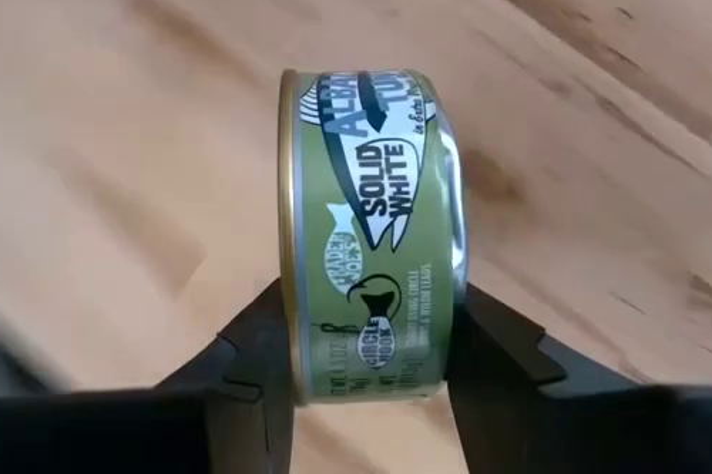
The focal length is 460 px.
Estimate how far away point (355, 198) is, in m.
0.085
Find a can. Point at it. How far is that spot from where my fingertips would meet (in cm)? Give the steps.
Where the fingertips would meet: pixel (375, 298), depth ≈ 10.9 cm
Can: pixel (373, 241), depth ≈ 8.4 cm
Ahead = object depth - fingertip depth = 8.4 - 10.9 = -2.5 cm
Right of the fingertips ≈ -0.3 cm
Down from the fingertips ≈ -1.5 cm
Total distance = sqrt(ahead^2 + right^2 + down^2) = sqrt((-2.5)^2 + (-0.3)^2 + (-1.5)^2) = 2.9 cm
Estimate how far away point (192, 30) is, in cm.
23.0
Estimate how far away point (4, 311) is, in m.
0.287
